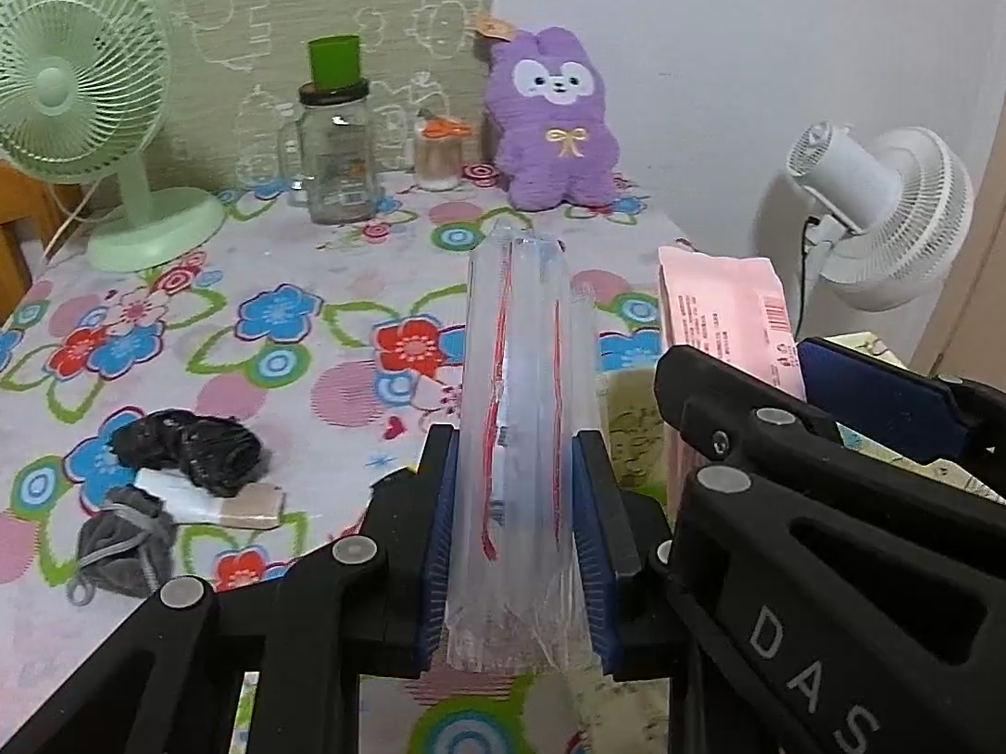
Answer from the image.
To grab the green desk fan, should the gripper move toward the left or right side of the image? left
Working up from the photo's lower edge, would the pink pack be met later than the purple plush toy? no
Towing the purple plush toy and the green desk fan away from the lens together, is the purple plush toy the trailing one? no
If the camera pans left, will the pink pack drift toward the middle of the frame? no
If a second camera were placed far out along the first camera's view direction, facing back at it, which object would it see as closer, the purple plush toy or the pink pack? the purple plush toy
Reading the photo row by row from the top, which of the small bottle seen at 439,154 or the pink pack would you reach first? the small bottle
